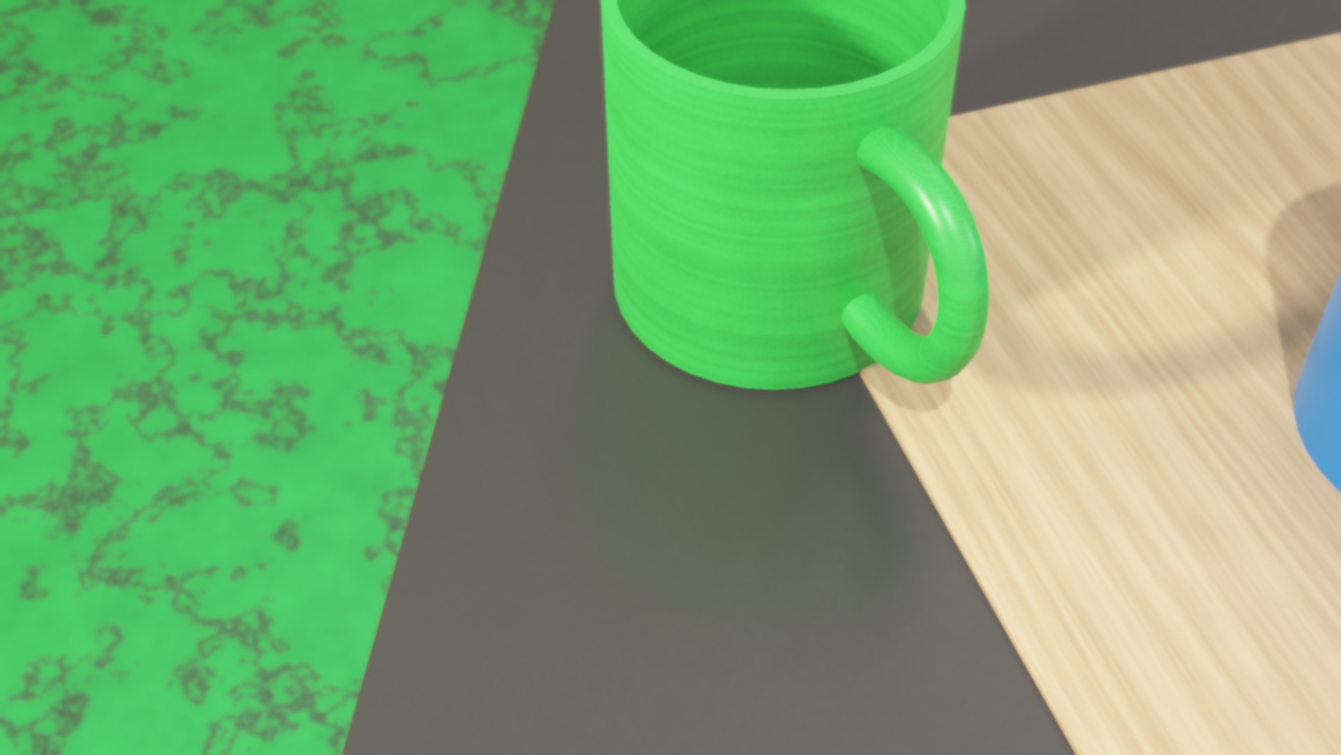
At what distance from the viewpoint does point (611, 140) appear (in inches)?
13.81

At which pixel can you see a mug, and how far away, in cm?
[789,188], 32.4 cm

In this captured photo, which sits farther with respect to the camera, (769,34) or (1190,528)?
(769,34)

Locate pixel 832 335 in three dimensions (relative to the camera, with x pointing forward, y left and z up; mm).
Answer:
(357, -36, 9)

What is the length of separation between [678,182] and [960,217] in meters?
0.060

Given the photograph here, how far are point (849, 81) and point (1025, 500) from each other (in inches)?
4.33

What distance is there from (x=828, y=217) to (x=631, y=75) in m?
0.049

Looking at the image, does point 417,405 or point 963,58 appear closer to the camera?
point 963,58

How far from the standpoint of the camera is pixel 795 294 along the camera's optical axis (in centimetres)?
34.6

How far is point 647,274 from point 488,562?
7.3 cm

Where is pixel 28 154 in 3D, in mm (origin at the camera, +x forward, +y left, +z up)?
(1917, 758, 263)

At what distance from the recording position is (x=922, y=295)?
0.384m

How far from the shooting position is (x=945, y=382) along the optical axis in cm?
36.8

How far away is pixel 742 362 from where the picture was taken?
0.361 metres

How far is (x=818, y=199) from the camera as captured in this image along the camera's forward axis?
32.7 cm

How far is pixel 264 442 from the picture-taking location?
62.99 inches

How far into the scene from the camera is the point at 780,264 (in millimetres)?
339

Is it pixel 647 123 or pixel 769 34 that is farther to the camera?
pixel 769 34
